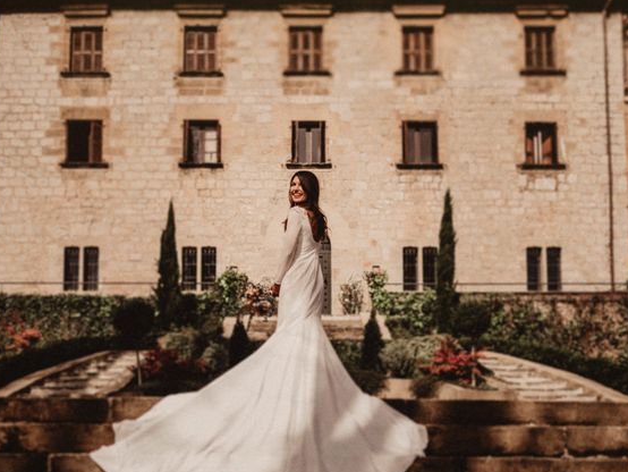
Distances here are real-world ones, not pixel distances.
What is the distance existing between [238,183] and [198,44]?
15.4 ft

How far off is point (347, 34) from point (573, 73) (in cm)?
691

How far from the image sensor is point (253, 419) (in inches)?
189

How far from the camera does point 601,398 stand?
10.6 metres

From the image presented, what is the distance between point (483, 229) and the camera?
65.6 feet

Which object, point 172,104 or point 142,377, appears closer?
point 142,377

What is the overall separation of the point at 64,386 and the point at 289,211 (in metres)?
8.02

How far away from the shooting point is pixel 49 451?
5.72m

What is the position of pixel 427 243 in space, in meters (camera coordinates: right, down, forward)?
(3.30, 0.21, 19.69)

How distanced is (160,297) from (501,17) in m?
13.1

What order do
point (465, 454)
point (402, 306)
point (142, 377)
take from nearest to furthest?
point (465, 454) → point (142, 377) → point (402, 306)

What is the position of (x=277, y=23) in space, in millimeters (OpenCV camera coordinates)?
(-1112, -6418, 20577)

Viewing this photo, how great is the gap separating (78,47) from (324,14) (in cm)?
749

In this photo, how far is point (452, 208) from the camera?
19917 mm

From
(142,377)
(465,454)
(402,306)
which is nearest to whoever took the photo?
(465,454)

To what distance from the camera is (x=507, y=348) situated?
14496 millimetres

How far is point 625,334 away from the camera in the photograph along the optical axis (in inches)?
665

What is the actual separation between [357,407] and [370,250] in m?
14.3

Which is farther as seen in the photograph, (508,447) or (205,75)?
(205,75)

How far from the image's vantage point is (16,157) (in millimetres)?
20154

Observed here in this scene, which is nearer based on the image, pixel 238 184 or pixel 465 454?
pixel 465 454

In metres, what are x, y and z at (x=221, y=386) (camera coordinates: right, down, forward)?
(-0.70, 1.14, 5.15)

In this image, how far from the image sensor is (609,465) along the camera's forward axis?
5412 mm
